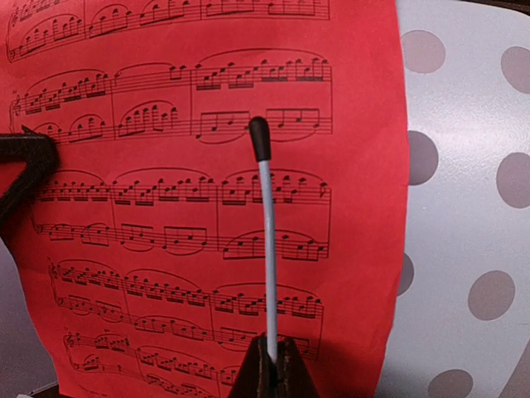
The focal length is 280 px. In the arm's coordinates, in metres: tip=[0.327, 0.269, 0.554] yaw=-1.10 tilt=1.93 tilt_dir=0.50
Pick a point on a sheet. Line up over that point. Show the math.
Sheet: pixel (137, 249)
Spot straight below the gripper: (273, 347)
Offset right in the picture ≈ -0.059 m
Offset up in the picture ≈ 0.018 m
Picture right, in the arm's axes = (cos(yaw), sin(yaw)) = (cos(-1.10), sin(-1.10)) = (0.454, -0.891)
Picture up, in the arm's axes = (-sin(yaw), cos(yaw)) = (0.891, 0.454)
Move = offset right · picture right + offset up · picture up = -0.059 · (0.454, -0.891) + 0.018 · (0.891, 0.454) = (-0.011, 0.061) m
Target = tip + move = (0.327, 0.269) + (-0.011, 0.061) = (0.316, 0.330) m
Distance to move = √((-0.011)² + 0.061²) = 0.062 m
Lined up to begin with (within 0.02 m)? 0.062 ≥ 0.02, so no
